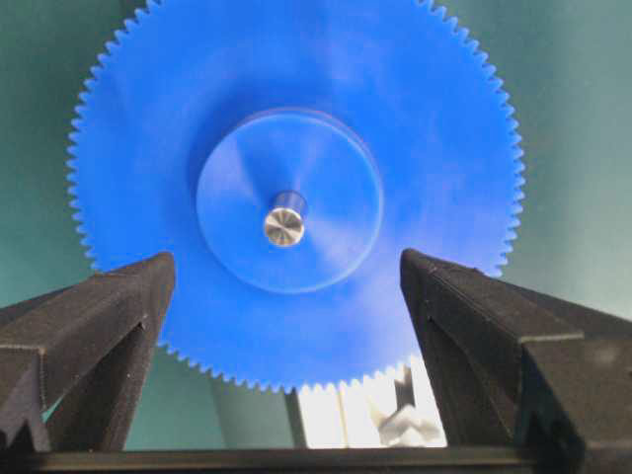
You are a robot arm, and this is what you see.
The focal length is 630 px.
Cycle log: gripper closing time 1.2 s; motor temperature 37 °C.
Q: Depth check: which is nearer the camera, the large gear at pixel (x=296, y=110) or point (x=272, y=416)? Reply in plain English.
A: The large gear at pixel (x=296, y=110) is the nearer one.
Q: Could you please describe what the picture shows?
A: The picture shows a bright blue gear with fine teeth and a raised round centre holding a metal pin, viewed from above a dark gripper, with a green surface beneath it.
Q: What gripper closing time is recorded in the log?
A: 1.2 s
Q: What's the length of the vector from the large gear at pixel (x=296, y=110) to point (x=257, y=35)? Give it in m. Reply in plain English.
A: They're about 0.028 m apart.
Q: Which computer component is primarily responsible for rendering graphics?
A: The graphics processing unit (GPU).
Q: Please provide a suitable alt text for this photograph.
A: A blue toothed wheel with a metal shaft at its centre is seen between two dark gripper fingers.
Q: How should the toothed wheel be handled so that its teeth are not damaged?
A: Gently, by its raised centre.
